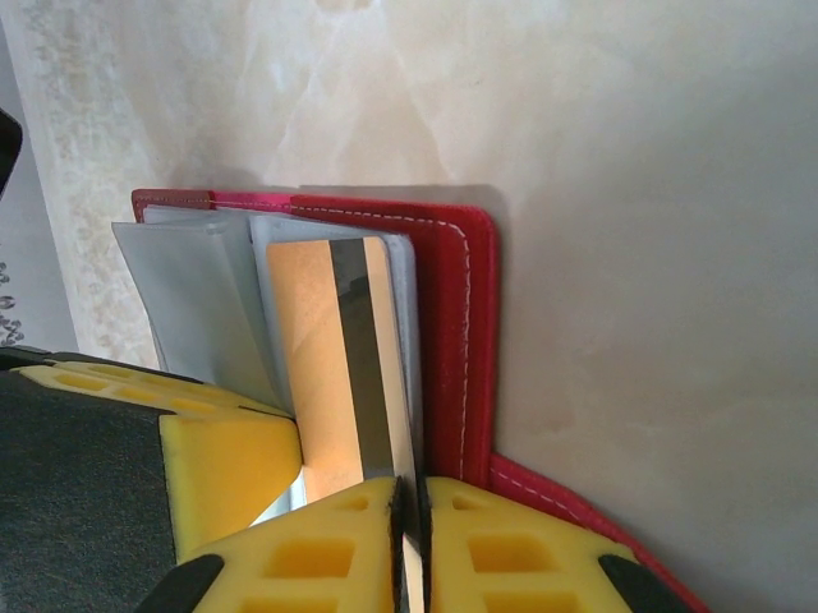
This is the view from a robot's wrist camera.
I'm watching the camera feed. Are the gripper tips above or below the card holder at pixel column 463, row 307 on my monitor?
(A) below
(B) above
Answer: (A) below
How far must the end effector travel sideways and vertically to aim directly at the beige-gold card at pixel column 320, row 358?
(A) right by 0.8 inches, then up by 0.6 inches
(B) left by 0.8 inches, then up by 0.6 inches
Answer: (B) left by 0.8 inches, then up by 0.6 inches
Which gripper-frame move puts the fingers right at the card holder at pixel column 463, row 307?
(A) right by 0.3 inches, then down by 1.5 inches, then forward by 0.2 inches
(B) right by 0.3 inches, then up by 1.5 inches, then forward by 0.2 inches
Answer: (B) right by 0.3 inches, then up by 1.5 inches, then forward by 0.2 inches
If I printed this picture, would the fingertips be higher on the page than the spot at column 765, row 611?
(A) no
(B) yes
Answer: (B) yes
